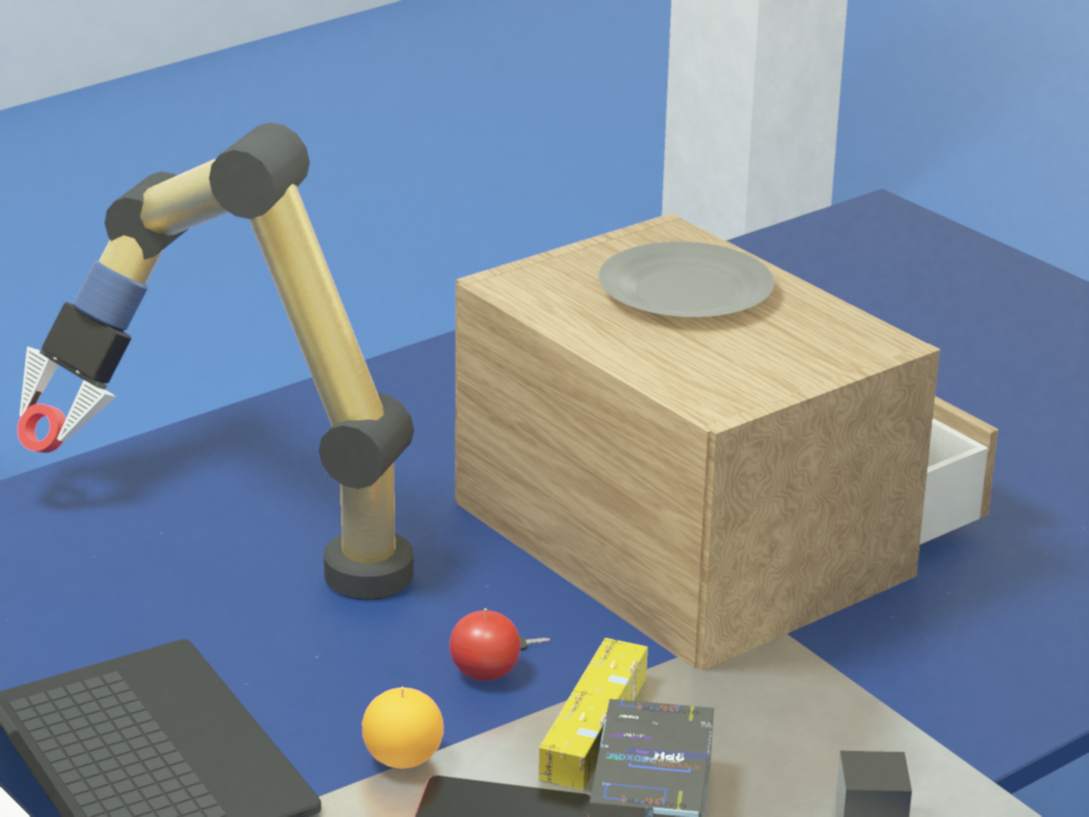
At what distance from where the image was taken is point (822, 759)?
2426 mm

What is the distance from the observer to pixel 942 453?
2.804 m

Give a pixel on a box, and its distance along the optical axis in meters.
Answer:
[652,761], 2.313 meters

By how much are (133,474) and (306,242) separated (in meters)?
0.484

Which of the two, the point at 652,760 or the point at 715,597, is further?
the point at 715,597

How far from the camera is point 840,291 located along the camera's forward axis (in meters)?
3.339

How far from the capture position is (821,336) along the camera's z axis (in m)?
2.614

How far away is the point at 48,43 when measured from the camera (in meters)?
5.632

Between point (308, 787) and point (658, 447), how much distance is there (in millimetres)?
478

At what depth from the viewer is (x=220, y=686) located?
8.178 feet

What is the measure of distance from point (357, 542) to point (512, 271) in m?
0.339

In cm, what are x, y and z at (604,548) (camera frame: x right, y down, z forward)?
(6.2, 14.4, 262.6)

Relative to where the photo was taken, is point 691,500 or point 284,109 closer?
point 691,500

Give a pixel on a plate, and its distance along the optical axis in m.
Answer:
(686,279), 2.719 m

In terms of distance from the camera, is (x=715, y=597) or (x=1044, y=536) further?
(x=1044, y=536)

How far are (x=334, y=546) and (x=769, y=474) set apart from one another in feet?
1.594

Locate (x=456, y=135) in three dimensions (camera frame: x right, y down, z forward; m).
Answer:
(-0.190, -0.592, 5.529)

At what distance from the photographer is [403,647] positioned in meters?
2.582

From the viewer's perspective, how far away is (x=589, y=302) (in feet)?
8.771
